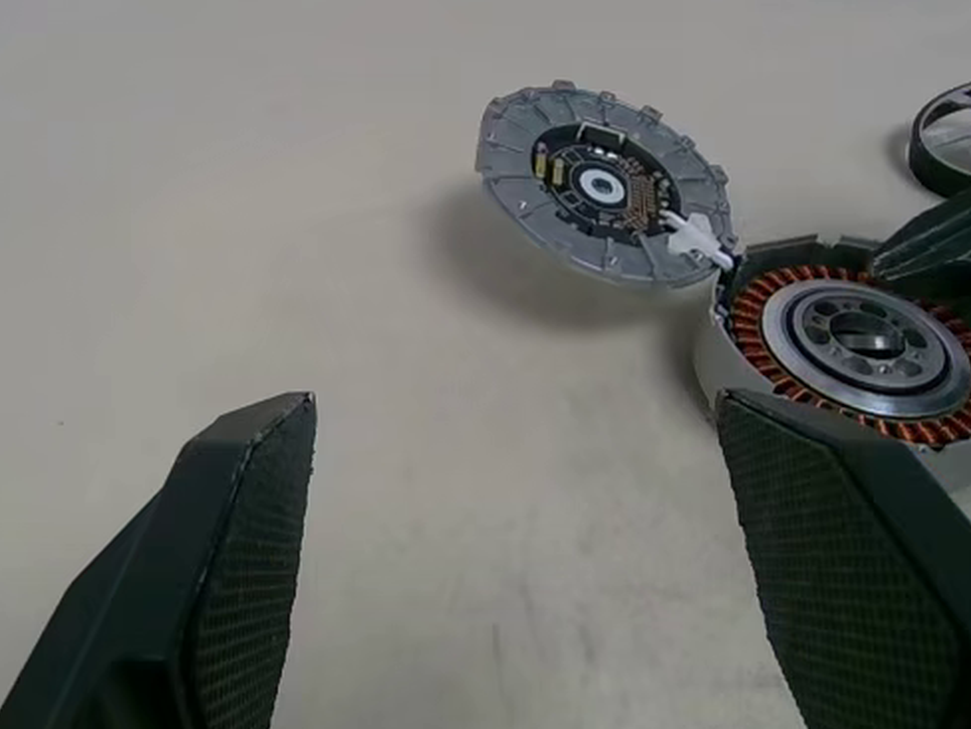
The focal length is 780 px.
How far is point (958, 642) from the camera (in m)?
0.058
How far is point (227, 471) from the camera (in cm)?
7.4
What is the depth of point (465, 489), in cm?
20.5
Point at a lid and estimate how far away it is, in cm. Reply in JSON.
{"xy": [590, 169], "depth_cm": 25.3}
